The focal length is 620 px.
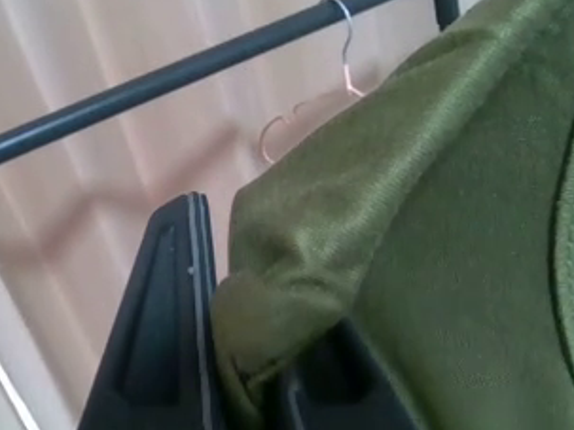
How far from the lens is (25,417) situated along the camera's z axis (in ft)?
2.380

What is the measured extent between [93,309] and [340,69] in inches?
18.32

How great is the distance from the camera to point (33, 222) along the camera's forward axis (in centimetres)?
73.1

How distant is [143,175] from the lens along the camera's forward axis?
30.38 inches

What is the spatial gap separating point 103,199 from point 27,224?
0.099m

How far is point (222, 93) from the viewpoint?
0.783 metres

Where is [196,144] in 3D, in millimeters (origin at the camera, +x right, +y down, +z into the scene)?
(-116, -89, 788)

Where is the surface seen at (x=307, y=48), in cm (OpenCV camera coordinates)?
(2.3, -21.9, 85.3)

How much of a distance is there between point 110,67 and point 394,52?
1.342ft

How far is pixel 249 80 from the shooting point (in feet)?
2.651

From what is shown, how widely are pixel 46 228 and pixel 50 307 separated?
0.104 meters

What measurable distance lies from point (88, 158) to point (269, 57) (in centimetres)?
26.7

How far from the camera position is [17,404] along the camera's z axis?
71.5cm

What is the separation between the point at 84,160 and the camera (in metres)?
0.705

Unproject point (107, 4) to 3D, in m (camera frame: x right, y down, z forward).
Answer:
(-0.204, -0.239, 0.694)

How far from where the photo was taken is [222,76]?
2.538ft

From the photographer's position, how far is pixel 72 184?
0.717m

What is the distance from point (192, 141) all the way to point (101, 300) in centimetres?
23.7
